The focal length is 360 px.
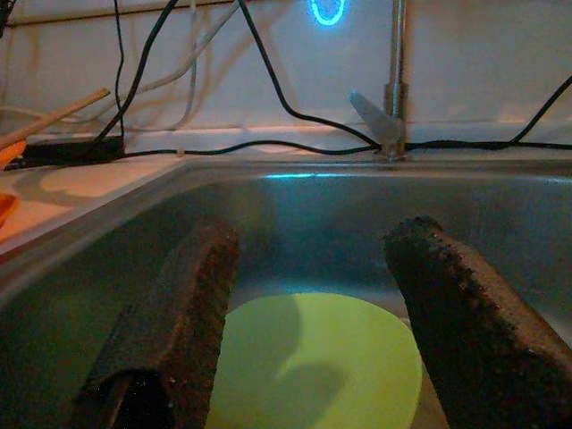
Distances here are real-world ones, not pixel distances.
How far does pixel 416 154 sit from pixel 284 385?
312mm

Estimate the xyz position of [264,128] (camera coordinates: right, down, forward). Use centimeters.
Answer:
(-3.1, -11.6, 50.2)

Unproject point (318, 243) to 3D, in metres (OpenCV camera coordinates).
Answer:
(0.039, 0.040, 0.435)

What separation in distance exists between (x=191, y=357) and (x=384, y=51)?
448 millimetres

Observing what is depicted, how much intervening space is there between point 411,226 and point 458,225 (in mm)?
339

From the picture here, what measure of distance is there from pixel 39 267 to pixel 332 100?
0.37 metres

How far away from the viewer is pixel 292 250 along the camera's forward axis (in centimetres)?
44.1

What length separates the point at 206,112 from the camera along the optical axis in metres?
0.51

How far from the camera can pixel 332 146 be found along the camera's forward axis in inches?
18.69

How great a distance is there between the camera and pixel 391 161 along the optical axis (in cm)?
41.5

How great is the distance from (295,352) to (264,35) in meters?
0.38

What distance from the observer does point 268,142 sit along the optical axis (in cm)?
49.6

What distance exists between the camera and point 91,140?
515 mm

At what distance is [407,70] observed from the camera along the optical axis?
43.7cm

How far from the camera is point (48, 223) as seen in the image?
296mm

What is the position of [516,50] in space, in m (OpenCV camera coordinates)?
(0.263, -0.183, 0.406)

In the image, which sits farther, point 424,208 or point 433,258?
point 424,208

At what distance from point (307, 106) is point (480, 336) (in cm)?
43.9

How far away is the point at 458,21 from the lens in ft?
1.34

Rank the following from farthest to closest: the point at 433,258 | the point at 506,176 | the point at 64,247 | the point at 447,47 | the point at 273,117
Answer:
1. the point at 273,117
2. the point at 447,47
3. the point at 506,176
4. the point at 64,247
5. the point at 433,258

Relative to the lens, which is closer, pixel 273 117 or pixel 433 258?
pixel 433 258

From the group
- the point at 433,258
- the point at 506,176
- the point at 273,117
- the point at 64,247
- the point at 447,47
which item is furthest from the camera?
the point at 273,117

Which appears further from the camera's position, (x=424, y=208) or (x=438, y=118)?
(x=438, y=118)
